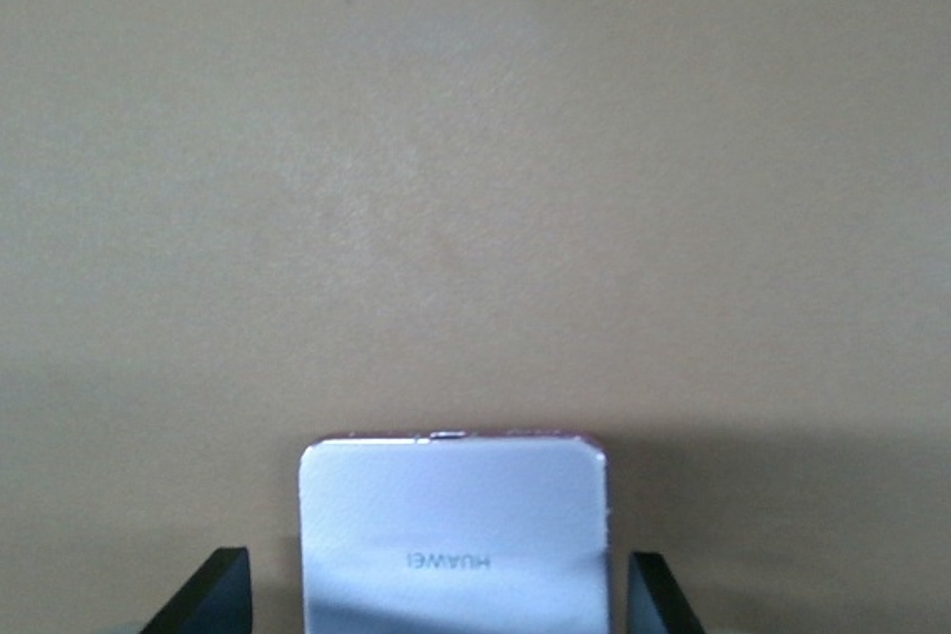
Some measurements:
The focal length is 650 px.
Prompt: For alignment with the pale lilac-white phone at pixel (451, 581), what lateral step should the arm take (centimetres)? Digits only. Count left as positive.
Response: -0.2

